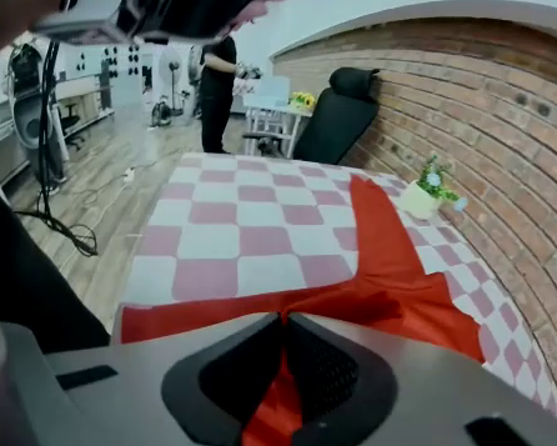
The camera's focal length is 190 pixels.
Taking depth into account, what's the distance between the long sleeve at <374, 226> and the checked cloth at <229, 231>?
roughly 29.6 cm
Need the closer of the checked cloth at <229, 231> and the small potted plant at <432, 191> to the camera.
the checked cloth
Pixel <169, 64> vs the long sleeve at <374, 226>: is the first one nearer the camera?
no
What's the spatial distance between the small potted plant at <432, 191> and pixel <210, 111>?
roughly 153.9 cm
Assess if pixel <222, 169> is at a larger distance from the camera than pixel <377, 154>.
no
